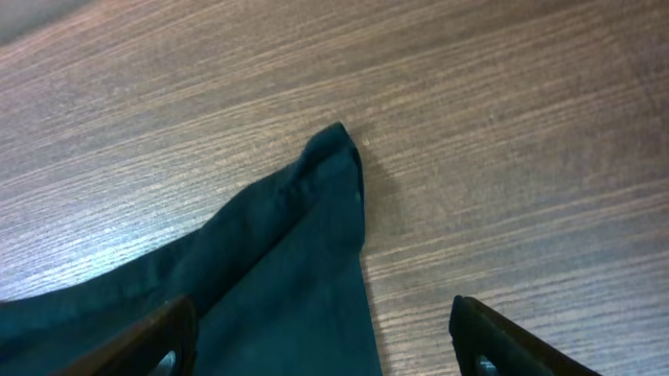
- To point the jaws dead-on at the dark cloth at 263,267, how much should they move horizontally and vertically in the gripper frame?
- 1.3 inches left, 1.4 inches down.
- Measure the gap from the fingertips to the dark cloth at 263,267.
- 3.1 inches.
